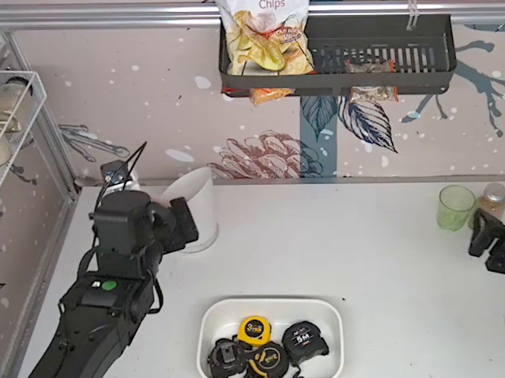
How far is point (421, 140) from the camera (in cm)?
122.8
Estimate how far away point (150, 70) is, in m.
1.081
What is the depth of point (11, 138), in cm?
83.8
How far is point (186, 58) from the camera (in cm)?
103.2
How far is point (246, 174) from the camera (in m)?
1.268
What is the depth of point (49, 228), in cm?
120.2
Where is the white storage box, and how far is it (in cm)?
(219, 319), 95.5 cm
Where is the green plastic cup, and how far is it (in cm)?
(456, 202), 114.0 cm
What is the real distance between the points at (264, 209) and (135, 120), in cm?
35.8
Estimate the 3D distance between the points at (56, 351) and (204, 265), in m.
0.571
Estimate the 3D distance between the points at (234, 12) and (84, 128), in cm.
50.8
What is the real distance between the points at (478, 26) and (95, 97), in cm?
79.1
